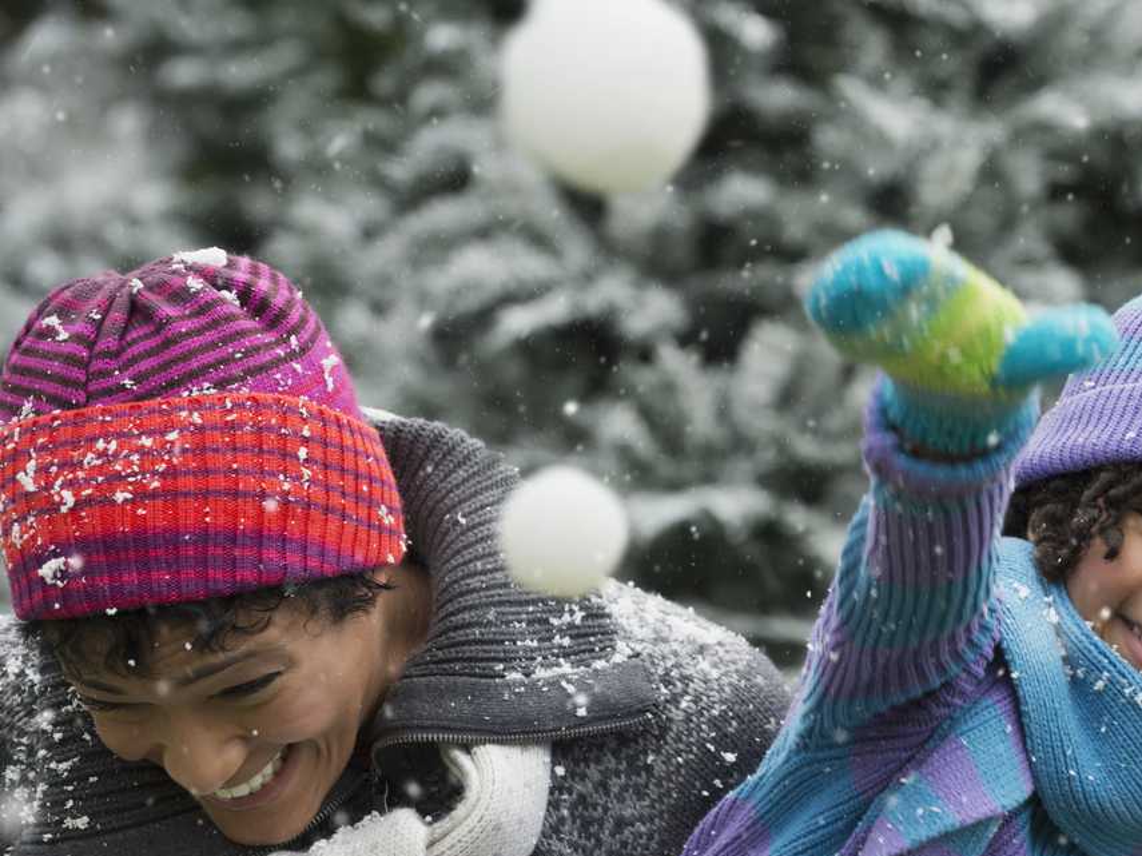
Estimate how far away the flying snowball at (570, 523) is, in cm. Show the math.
Edge pixels: (495, 530), (629, 530)
Actual size ≈ 7.0 cm
Apparent size = 629 - 495 = 134 px
Focal length ≈ 6840 px
Distance = focal length · actual size / apparent size = 6840 · 7.0 / 134 = 357.3 cm
